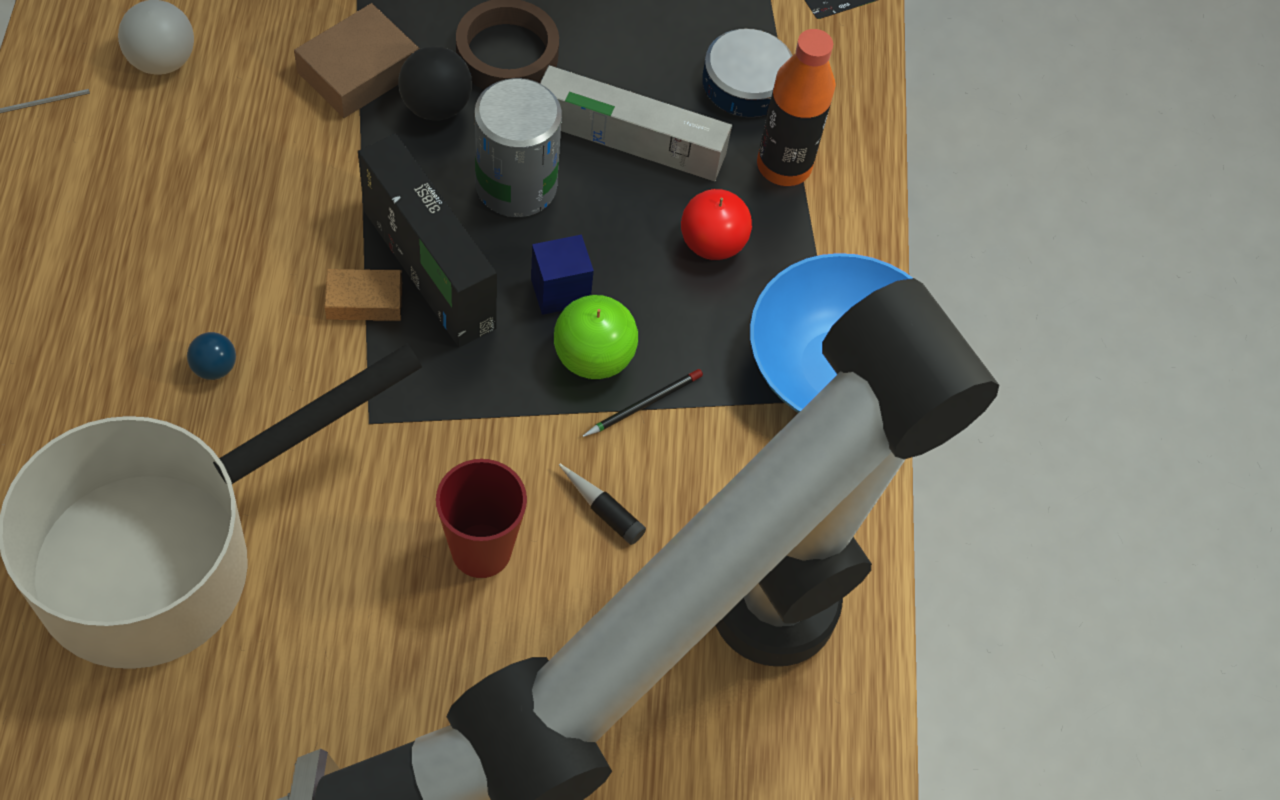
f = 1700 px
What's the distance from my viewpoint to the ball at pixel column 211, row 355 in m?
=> 1.39
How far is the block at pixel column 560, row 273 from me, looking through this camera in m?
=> 1.43
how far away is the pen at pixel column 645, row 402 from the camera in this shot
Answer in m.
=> 1.43
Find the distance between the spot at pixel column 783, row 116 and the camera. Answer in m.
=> 1.48
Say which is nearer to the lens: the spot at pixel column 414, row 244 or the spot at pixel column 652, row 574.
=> spot at pixel column 652, row 574
